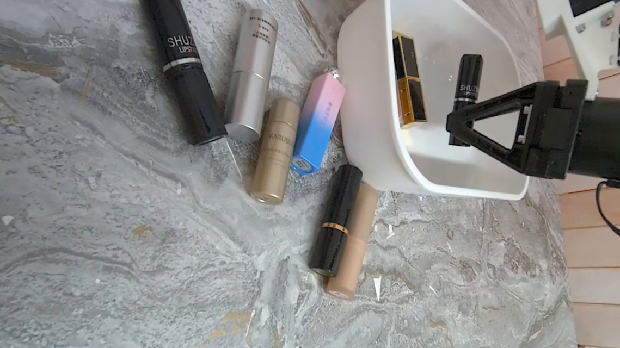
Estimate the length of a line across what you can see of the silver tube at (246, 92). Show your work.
Real size ≈ 7.7 cm
Opposite edges: (239, 140), (261, 9)
Apparent size = sqrt((261 - 239)^2 + (140 - 9)^2) = 133 px
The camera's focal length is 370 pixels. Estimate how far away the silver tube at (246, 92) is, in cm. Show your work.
Distance = focal length * real size / apparent size = 370 * 7.7 / 133 = 21.4 cm
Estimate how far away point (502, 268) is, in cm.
47.5
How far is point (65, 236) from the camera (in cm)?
16.2
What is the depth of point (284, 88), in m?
0.26
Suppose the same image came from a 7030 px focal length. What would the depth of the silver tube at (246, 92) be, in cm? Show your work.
Distance = focal length * real size / apparent size = 7030 * 7.7 / 133 = 407.0 cm
